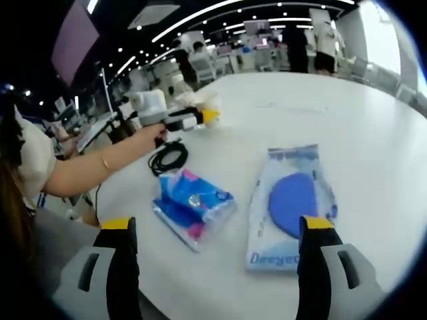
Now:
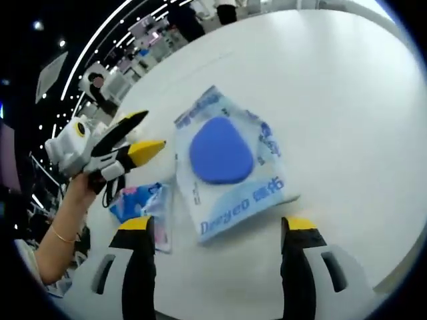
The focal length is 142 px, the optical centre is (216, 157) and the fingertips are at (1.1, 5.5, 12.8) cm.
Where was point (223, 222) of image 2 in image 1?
[276, 263]
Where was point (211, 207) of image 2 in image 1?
[269, 245]
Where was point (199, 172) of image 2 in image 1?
[273, 212]
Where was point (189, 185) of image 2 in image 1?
[259, 216]
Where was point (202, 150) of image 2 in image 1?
[284, 194]
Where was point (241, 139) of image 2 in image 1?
[315, 206]
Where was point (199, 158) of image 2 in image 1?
[278, 199]
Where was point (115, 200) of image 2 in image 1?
[170, 172]
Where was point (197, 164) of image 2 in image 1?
[274, 203]
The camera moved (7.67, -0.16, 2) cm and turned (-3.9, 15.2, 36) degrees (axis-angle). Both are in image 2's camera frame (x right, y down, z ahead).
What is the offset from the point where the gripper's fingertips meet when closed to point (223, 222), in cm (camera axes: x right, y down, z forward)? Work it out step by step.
Match in image 1: (276, 263)
Lens distortion: too large to triangulate
Depth by eye: about 11.3 cm
Right of the camera: about 0.6 cm
Down from the camera: about 5.6 cm
Offset = (right, down, depth) - fingertips = (0.6, 5.6, 11.3) - (1.1, 5.5, 12.8) = (-0.5, 0.1, -1.5) cm
If I closed now, would that point be between the fingertips? yes
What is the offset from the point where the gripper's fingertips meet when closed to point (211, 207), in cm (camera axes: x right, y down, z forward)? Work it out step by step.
Match in image 1: (269, 245)
Lens distortion: too large to triangulate
Depth by eye: about 13.9 cm
Right of the camera: about -0.4 cm
Down from the camera: about 5.1 cm
Offset = (right, down, depth) - fingertips = (-0.4, 5.1, 13.9) - (1.1, 5.5, 12.8) = (-1.5, -0.4, 1.1) cm
If I closed now, would that point be between the fingertips? maybe
